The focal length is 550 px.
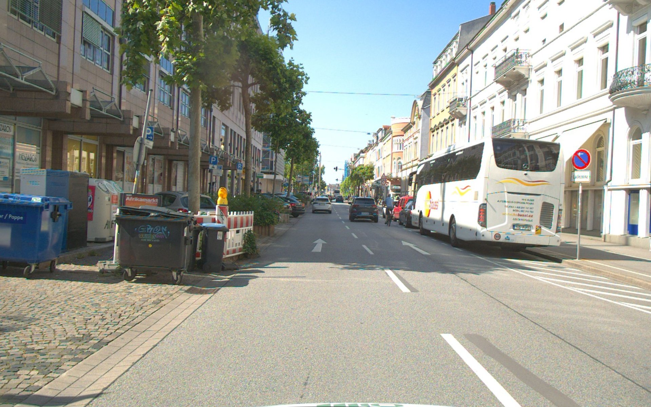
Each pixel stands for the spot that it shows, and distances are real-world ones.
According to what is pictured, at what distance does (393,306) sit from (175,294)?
3.34 metres

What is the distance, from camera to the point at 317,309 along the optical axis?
24.9 ft

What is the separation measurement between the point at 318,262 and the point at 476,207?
242 inches

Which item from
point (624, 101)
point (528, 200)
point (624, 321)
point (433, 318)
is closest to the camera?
point (433, 318)

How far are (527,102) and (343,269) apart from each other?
26.4 metres

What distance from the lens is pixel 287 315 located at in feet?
23.3

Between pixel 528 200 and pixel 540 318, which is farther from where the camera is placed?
pixel 528 200

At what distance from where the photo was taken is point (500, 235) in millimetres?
16198

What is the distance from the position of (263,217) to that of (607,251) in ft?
40.4

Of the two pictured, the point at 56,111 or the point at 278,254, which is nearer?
the point at 278,254

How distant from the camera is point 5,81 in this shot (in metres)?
15.9

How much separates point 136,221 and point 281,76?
12.6 m

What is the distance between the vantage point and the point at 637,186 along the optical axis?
71.3 feet

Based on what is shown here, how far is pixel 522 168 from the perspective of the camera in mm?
16160

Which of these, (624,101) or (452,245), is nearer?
(452,245)

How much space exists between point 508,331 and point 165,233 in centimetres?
572

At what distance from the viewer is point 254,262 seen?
12690 mm

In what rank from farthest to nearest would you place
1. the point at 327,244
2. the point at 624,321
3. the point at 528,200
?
1. the point at 327,244
2. the point at 528,200
3. the point at 624,321

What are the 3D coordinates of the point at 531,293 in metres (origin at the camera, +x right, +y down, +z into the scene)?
(3.42, 1.52, 9.32)

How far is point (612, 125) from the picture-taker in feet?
78.8

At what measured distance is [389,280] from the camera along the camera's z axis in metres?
10.3

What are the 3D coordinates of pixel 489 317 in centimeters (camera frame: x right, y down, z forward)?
(208, 147, 721)

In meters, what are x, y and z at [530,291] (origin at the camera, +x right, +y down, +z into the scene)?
(3.49, 1.53, 9.59)
